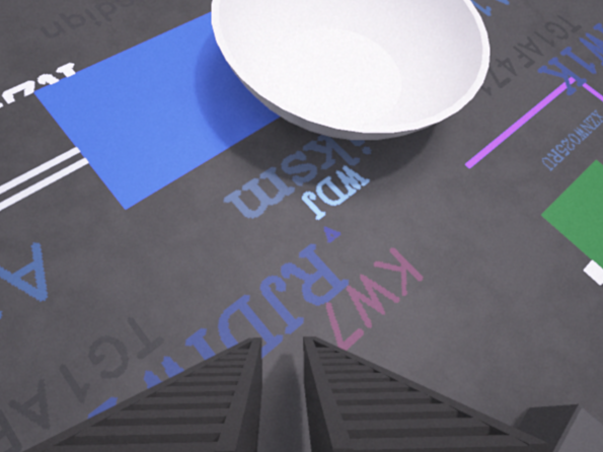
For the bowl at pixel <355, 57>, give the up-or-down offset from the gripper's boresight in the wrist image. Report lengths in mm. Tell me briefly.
Looks like 131 mm up.
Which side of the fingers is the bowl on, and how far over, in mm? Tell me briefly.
I'd say 39 mm to the right.
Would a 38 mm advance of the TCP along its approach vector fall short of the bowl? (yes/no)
yes
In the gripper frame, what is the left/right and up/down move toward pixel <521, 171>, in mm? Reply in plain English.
118 mm to the right and 69 mm up to line up with pixel <521, 171>.
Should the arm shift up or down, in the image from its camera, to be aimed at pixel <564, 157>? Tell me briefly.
Looks like up.
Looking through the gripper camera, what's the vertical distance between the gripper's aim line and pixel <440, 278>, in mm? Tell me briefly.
Should be 22 mm up.
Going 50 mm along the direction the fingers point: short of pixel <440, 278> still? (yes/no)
no
